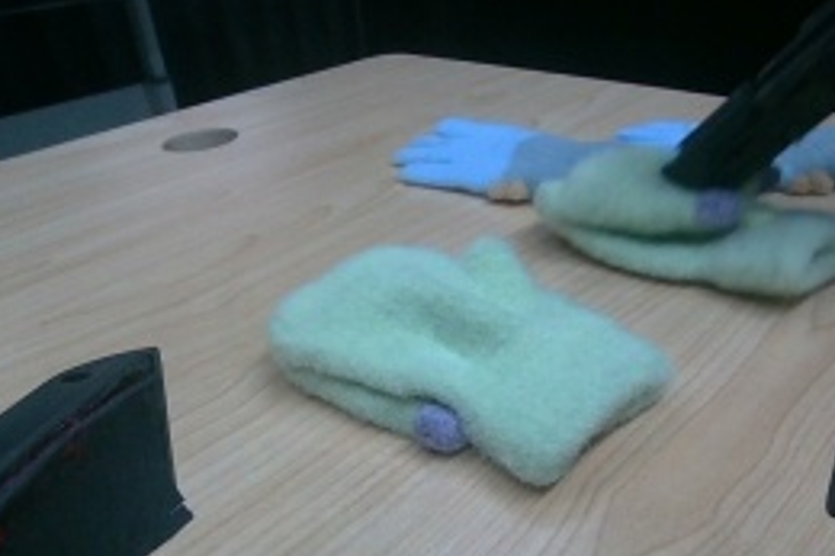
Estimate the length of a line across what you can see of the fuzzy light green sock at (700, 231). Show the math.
Real size ≈ 10.6 cm
Edge pixels: (555, 180), (830, 278)
Size in the image = √((830 − 555)² + (278 − 180)²) = 292 px
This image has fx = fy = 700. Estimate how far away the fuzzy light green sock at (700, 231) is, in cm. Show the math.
Distance from the camera = focal length × real size ÷ size in the image = 700 × 10.6 ÷ 292 = 25.4 cm
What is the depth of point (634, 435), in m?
0.195
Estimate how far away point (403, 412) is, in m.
0.199
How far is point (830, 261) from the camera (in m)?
0.250
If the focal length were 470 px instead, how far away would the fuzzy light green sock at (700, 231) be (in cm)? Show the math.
Distance from the camera = focal length × real size ÷ size in the image = 470 × 10.6 ÷ 292 = 17.1 cm
